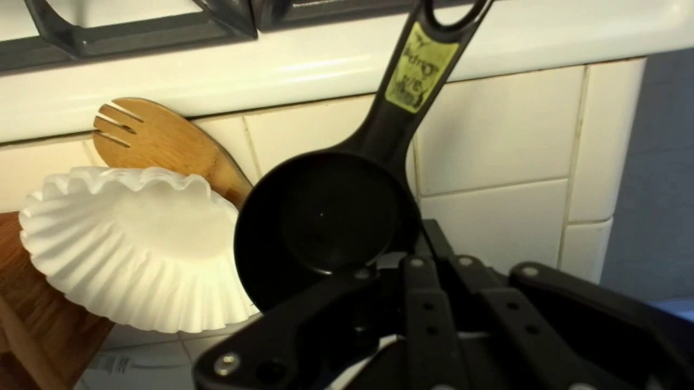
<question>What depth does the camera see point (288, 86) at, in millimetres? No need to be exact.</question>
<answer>259 millimeters</answer>
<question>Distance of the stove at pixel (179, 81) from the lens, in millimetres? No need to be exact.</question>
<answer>257 millimeters</answer>
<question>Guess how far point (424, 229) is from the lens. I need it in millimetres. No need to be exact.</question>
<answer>158 millimeters</answer>
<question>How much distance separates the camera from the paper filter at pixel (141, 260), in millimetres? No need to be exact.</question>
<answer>301 millimeters</answer>
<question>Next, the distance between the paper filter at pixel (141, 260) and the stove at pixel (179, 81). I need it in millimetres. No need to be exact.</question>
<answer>138 millimeters</answer>
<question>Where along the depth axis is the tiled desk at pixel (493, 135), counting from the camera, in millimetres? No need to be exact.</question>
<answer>277 millimeters</answer>
